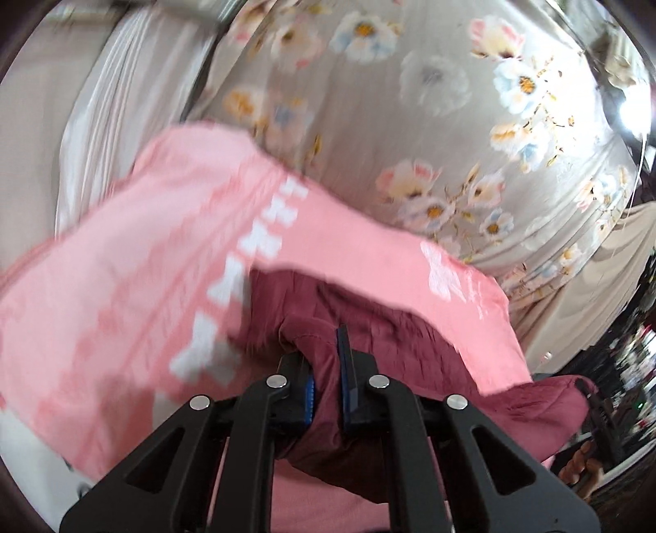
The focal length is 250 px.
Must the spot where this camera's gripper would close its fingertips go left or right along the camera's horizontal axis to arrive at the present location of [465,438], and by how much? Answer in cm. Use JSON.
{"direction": "right", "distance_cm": 3.6}

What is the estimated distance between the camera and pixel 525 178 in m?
0.688

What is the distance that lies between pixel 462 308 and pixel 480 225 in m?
0.355

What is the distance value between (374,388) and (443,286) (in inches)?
33.49

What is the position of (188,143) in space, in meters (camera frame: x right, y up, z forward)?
(-0.376, 0.332, 0.549)

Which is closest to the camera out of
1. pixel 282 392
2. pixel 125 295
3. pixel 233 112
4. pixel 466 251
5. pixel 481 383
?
pixel 282 392

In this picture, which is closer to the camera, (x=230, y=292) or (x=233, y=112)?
(x=230, y=292)

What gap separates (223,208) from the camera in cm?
57.0

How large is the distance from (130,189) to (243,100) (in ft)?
1.408

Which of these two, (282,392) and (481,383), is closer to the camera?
(282,392)

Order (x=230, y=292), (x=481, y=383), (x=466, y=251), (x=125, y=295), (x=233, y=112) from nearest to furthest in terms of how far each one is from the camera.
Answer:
(x=125, y=295) → (x=230, y=292) → (x=481, y=383) → (x=233, y=112) → (x=466, y=251)

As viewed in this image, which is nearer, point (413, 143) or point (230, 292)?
point (230, 292)

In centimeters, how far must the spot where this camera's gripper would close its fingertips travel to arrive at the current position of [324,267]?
47.8

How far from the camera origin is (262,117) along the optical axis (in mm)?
675

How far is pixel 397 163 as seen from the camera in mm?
710

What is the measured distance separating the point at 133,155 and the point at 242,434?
67.6 cm

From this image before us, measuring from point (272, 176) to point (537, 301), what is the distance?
133.3 cm

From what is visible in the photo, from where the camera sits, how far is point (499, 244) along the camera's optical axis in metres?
0.914

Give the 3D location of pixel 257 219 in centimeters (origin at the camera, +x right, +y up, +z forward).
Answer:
(-17.6, 11.8, 60.6)

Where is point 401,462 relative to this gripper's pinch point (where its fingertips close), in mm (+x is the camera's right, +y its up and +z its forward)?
(17, -11, -87)

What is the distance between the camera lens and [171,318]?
32.8cm

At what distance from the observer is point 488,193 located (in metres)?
0.770

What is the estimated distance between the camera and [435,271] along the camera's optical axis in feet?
2.874

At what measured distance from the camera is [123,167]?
0.420 m

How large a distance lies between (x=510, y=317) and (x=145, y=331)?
1503mm

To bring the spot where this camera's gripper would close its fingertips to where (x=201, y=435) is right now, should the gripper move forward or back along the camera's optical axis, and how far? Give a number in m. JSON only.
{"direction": "back", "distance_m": 0.080}

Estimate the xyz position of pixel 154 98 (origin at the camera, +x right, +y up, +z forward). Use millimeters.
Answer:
(-409, 396, 388)
